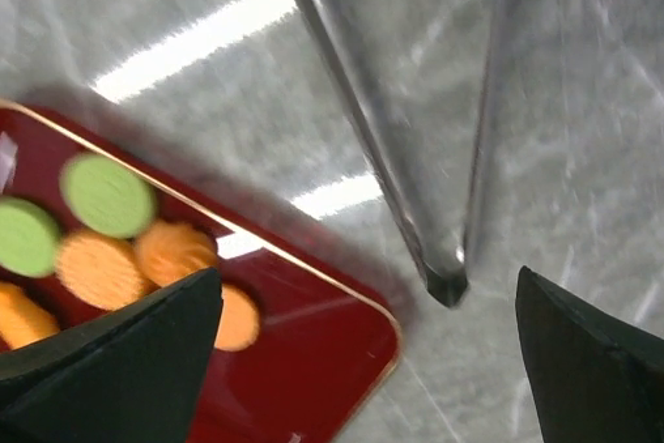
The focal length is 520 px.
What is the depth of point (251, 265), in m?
0.273
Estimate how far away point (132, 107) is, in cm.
24.3
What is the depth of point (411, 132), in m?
0.233
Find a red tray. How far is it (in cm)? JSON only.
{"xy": [276, 397], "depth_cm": 31.6}
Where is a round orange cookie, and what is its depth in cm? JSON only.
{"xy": [99, 272], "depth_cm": 27.2}
